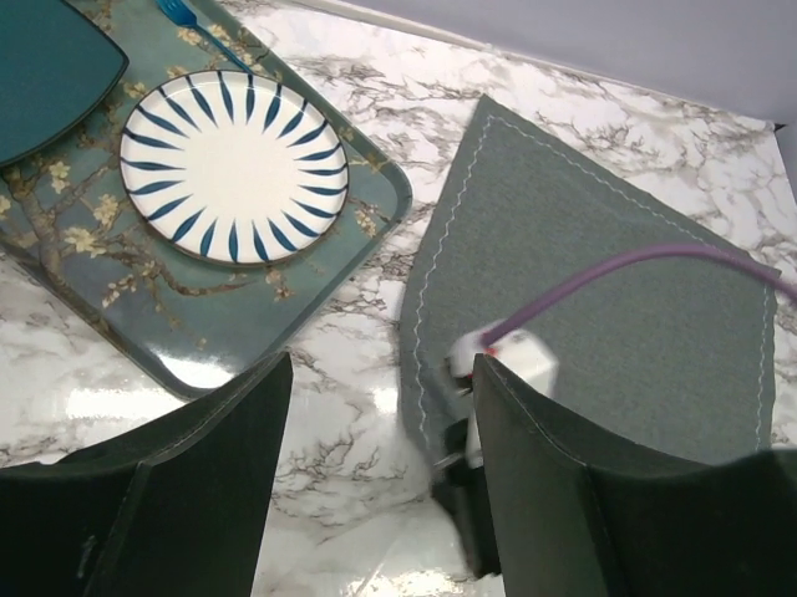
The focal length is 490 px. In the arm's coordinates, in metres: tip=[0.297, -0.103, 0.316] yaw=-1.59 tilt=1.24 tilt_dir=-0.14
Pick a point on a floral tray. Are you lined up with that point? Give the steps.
Floral tray: pixel (192, 320)
Spot straight below the gripper: (281, 437)
Gap right in the image: about -0.083 m
Gap up in the image: about 0.094 m
Image right, in the arm's axes = (cos(yaw), sin(yaw)) = (cos(-1.59), sin(-1.59)) = (-0.019, -1.000)
Image up, in the arm's axes = (-sin(yaw), cos(yaw)) = (1.000, -0.019)
Move = gap right * image right + gap up * image up = -0.083 * (-0.019, -1.000) + 0.094 * (1.000, -0.019) = (0.096, 0.081) m
New position = tip + move = (0.297, -0.103) + (0.096, 0.081) = (0.393, -0.022) m
Length of the move = sqrt(0.096^2 + 0.081^2) = 0.126 m
Lined up (within 0.02 m)? 0.126 >= 0.02, so no
